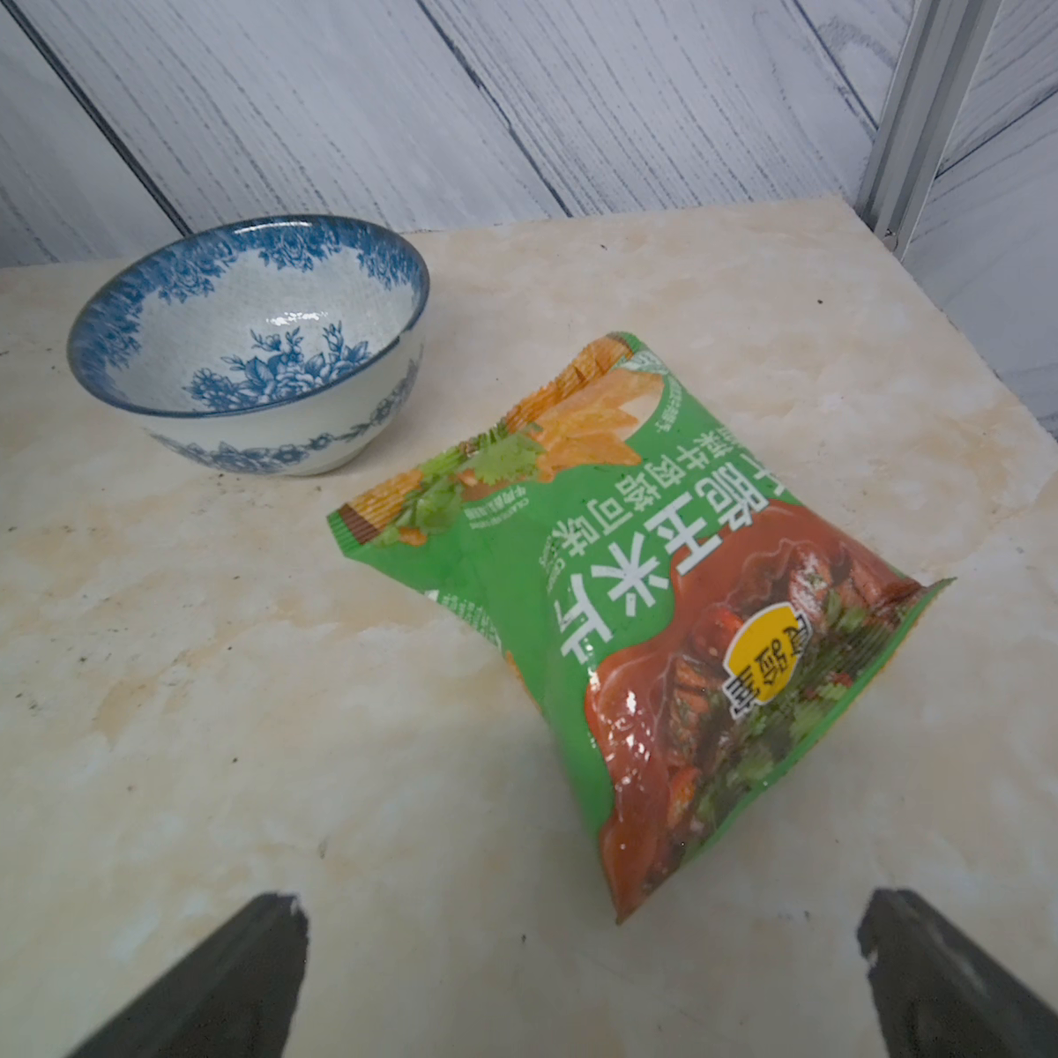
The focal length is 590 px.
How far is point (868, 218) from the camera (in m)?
0.379
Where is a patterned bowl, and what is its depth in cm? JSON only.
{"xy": [251, 339], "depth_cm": 24.7}
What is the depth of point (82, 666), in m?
0.186
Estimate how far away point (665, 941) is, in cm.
14.2
